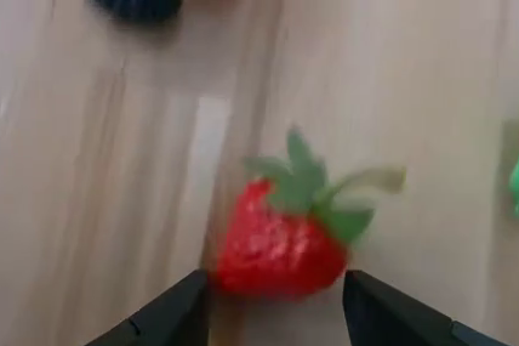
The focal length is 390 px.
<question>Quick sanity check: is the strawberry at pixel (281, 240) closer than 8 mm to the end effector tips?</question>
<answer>No</answer>
